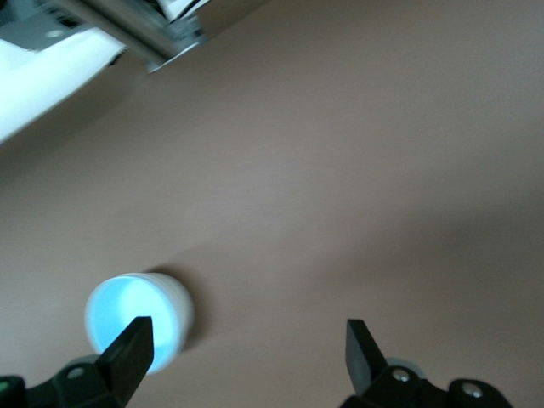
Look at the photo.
**Question:** Order pixel column 17, row 192 and the white bowl seen at column 180, row 313 by distance to the camera: which is closest?
1. pixel column 17, row 192
2. the white bowl seen at column 180, row 313
**Answer:** 2

**Question:** Order pixel column 458, row 257 and pixel column 214, row 391 by distance to the camera: which is closest?
1. pixel column 214, row 391
2. pixel column 458, row 257
**Answer:** 2

**Question:** Order pixel column 57, row 271 and pixel column 422, row 286 by distance to the camera: which is closest?
1. pixel column 422, row 286
2. pixel column 57, row 271
**Answer:** 1

**Question:** Guess how far pixel column 508, row 181 is from the lens.
1. 3 in
2. 6 in
3. 1 in
4. 14 in
**Answer:** 4

**Question:** Tell me the distance from the viewpoint to pixel column 331, row 192.
1. 25 in
2. 15 in
3. 9 in
4. 6 in
**Answer:** 2

